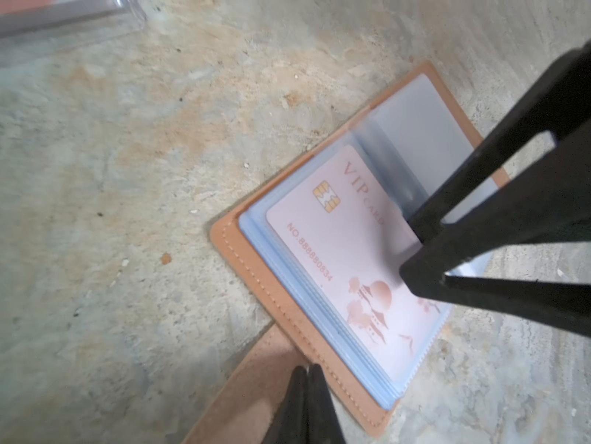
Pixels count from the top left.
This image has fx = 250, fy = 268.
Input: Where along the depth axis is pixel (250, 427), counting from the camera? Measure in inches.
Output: around 3.2 in
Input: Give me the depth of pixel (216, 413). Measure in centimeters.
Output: around 8.0 cm
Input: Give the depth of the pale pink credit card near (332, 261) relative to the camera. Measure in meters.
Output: around 0.102 m
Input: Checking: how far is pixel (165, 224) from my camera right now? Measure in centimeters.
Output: around 8.9 cm
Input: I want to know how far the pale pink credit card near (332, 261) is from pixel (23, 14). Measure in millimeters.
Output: around 132 mm
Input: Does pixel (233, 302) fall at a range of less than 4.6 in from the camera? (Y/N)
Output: Y
